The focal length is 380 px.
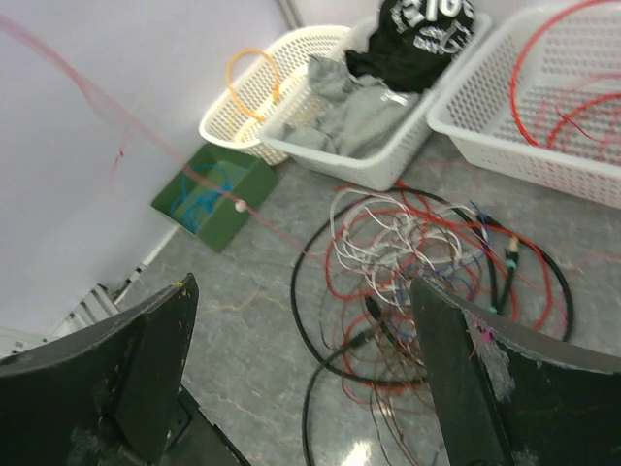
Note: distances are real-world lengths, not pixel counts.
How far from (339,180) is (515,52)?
33.0 cm

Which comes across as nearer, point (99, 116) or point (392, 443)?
point (392, 443)

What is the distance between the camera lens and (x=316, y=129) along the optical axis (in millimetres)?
664

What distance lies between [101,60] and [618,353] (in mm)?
839

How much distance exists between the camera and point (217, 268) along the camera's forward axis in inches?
26.26

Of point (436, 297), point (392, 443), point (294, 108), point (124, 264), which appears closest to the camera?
point (436, 297)

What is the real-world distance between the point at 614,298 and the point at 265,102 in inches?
29.75

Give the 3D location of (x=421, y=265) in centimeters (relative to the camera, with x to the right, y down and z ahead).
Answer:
(14.9, 4.2, 50.2)

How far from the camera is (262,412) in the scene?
0.489m

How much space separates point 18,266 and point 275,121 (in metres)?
0.528

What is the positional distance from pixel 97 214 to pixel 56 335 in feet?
0.839

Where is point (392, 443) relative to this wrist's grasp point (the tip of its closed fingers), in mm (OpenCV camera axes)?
(93, 207, 260)

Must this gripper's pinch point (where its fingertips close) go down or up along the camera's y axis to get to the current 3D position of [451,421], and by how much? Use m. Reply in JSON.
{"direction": "down", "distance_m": 0.034}

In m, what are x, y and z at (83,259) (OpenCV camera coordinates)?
(-0.449, 0.051, 0.751)

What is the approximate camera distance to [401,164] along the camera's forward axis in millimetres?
575

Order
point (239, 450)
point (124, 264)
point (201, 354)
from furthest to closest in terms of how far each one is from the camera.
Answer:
point (124, 264)
point (201, 354)
point (239, 450)

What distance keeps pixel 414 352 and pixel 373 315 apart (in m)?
0.071

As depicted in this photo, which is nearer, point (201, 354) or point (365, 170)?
point (365, 170)

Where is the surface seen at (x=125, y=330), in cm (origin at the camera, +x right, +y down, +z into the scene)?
(-4.5, 2.4, 9.3)

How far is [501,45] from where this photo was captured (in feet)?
1.795

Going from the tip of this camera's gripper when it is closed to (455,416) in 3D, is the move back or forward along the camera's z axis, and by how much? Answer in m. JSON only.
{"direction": "back", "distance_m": 0.042}

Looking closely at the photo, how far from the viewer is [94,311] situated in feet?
2.420

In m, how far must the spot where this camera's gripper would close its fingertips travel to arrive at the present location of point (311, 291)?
0.416

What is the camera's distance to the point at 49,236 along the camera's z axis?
0.691 m

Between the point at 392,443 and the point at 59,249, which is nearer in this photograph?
the point at 392,443

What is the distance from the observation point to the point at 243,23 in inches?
32.06

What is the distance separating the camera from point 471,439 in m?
0.097
